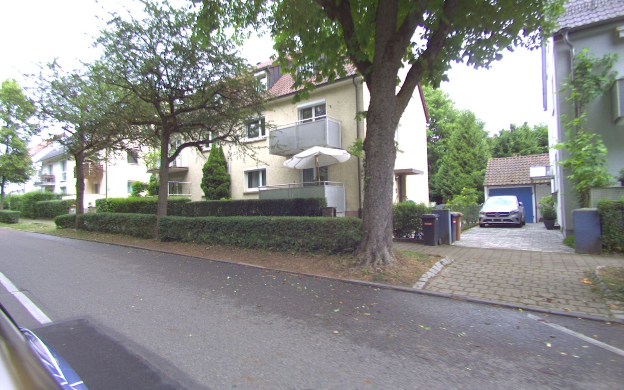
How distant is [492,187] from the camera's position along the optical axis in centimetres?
2040

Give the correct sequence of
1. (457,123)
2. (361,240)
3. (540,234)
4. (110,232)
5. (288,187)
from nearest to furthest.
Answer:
(361,240), (540,234), (110,232), (288,187), (457,123)

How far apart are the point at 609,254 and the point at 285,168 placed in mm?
13108

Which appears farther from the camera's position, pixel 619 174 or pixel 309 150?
pixel 309 150

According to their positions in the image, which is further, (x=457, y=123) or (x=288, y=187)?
(x=457, y=123)

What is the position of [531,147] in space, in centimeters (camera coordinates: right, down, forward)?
(2156, -433, 3115)

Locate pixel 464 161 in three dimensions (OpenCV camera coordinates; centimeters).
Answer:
(1175, -239, 2427)

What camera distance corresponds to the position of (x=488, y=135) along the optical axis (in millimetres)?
30129

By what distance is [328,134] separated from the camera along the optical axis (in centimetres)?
1438

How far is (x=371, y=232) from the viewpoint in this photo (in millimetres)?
6634

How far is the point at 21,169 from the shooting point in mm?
27220

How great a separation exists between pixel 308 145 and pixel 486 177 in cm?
1555

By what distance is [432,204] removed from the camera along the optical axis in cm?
1043

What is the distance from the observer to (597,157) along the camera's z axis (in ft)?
29.3

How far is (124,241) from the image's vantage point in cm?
1269

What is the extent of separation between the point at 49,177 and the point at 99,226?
29047 mm

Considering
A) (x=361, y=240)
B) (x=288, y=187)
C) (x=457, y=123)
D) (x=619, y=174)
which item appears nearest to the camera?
(x=361, y=240)

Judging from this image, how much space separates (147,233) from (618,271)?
1339 centimetres

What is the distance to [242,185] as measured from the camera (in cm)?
1933

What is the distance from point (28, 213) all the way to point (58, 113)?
25850 millimetres

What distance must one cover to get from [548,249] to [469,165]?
16872mm

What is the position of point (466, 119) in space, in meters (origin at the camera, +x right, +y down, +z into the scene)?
(12.45, -5.64, 25.27)

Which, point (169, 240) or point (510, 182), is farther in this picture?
point (510, 182)
